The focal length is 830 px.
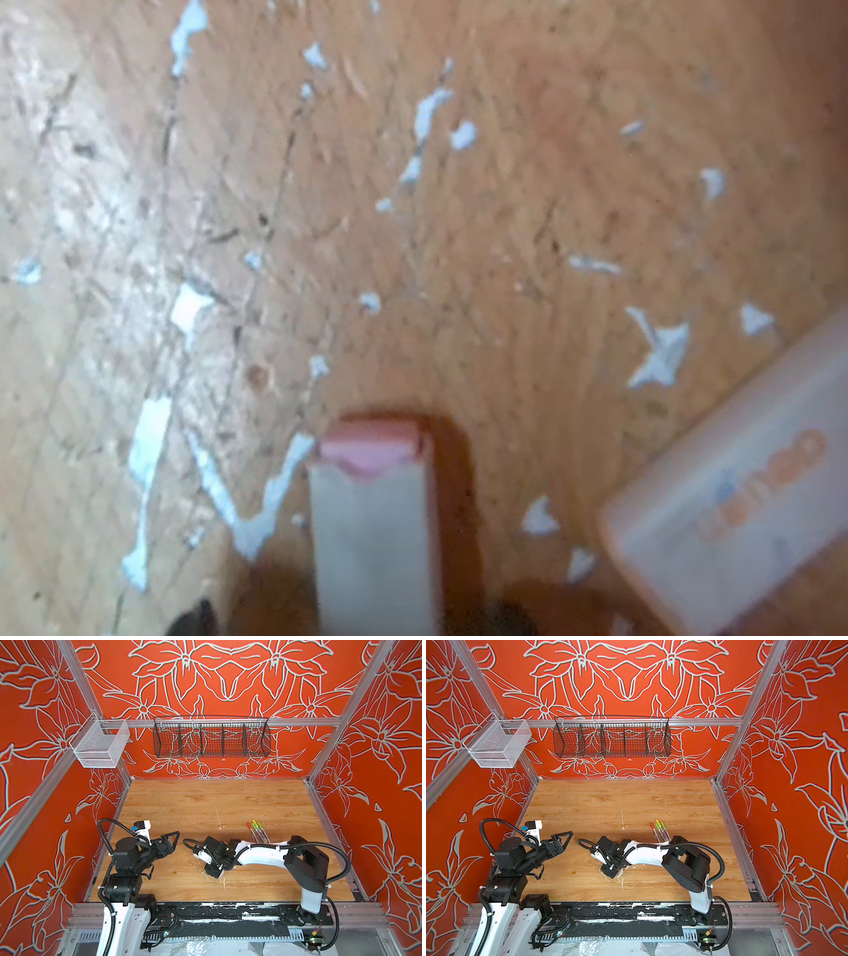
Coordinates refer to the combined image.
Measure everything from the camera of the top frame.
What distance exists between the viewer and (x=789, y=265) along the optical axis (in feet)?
0.307

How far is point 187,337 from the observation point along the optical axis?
98 millimetres

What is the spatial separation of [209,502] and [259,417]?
12 millimetres

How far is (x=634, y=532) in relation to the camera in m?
0.092

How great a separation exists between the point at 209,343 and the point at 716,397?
0.058 metres

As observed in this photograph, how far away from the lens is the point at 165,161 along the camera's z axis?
3.68 inches

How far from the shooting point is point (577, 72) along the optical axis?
8.9 cm

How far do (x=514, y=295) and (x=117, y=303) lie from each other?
4.7 cm

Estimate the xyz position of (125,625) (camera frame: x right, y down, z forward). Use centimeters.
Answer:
(-3.8, 3.5, 10.8)

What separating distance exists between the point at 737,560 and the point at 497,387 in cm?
2.8

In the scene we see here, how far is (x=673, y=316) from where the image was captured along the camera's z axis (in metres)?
0.096

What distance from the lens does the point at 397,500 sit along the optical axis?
0.304 ft

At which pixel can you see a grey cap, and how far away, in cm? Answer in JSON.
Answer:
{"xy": [377, 605], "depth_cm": 9.6}

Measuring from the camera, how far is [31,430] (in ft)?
0.336

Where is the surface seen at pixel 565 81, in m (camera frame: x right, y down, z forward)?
(0.015, -0.024, 0.090)
